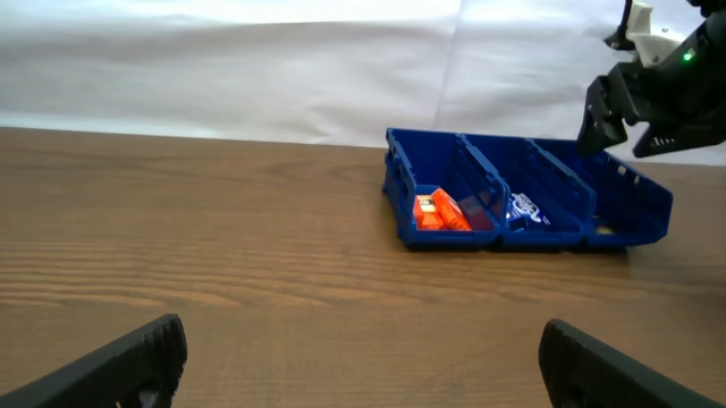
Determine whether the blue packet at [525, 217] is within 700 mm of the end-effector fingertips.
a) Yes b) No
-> a) Yes
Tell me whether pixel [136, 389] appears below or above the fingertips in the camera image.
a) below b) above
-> a) below
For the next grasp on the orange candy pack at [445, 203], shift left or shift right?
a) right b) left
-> a) right
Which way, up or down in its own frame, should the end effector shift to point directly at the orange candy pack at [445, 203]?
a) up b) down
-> b) down
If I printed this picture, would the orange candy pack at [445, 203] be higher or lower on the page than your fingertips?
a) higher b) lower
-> a) higher
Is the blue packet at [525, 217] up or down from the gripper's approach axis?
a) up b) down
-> b) down
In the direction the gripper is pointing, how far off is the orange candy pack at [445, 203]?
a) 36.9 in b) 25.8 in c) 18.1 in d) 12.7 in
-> d) 12.7 in
